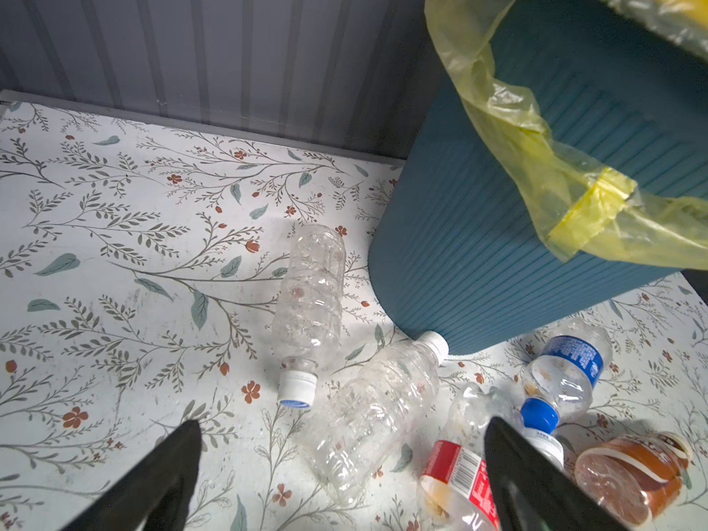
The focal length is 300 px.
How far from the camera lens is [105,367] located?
236 millimetres

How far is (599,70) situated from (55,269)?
0.409 meters

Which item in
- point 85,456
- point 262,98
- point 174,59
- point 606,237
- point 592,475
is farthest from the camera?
point 262,98

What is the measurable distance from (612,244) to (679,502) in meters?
0.405

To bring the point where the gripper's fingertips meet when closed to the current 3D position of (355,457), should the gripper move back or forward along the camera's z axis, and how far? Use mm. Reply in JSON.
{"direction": "forward", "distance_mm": 118}

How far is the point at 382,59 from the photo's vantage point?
0.417 metres

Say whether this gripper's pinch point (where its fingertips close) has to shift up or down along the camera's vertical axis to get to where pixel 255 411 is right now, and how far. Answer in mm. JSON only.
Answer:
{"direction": "down", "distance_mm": 68}

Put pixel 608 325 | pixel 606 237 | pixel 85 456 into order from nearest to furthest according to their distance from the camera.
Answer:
pixel 606 237
pixel 85 456
pixel 608 325

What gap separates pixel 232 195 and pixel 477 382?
0.362 metres

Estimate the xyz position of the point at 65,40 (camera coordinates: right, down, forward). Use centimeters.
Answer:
(-34.5, -25.2, 33.9)

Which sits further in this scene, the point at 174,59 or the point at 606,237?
the point at 174,59

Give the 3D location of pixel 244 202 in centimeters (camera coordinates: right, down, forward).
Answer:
(-13.9, -7.4, 36.8)

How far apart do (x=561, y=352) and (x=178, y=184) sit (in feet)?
1.579

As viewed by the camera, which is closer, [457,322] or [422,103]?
[457,322]

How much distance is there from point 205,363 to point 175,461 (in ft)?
0.682

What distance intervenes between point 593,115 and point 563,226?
4.8 centimetres

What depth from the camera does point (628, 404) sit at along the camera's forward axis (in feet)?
1.310

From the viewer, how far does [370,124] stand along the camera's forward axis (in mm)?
495

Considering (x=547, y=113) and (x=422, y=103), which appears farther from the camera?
(x=422, y=103)

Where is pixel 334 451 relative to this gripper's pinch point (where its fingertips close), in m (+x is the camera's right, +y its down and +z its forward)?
(-0.010, 0.072, 0.115)

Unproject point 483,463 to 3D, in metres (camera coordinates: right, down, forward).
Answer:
(0.100, 0.145, 0.236)

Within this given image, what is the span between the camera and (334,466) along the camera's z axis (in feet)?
0.672

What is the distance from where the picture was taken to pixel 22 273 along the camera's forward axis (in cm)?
24.9

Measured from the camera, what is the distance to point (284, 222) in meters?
0.373

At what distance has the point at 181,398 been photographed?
0.243 m

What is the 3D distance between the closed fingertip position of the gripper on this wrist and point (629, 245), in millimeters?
159

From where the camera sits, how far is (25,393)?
21.1 cm
